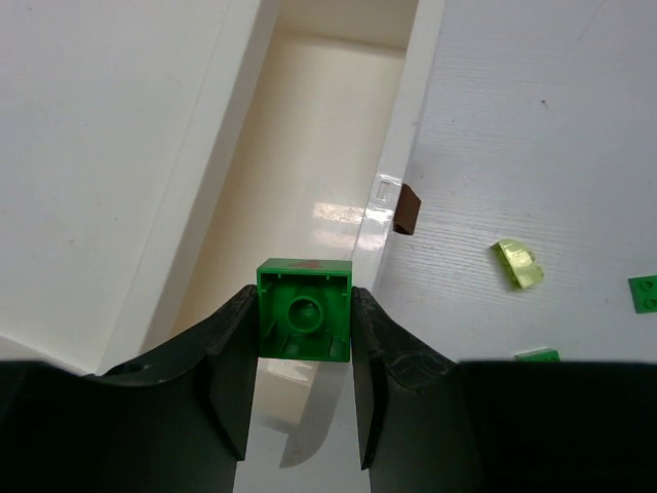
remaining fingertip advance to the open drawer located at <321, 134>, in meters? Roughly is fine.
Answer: Still 0.15 m.
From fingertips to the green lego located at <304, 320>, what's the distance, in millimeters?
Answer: Around 12 mm to the green lego located at <304, 320>.
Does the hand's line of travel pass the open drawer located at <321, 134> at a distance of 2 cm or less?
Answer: no
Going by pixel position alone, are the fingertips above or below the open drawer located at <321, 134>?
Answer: In the image, the fingertips are below the open drawer located at <321, 134>.
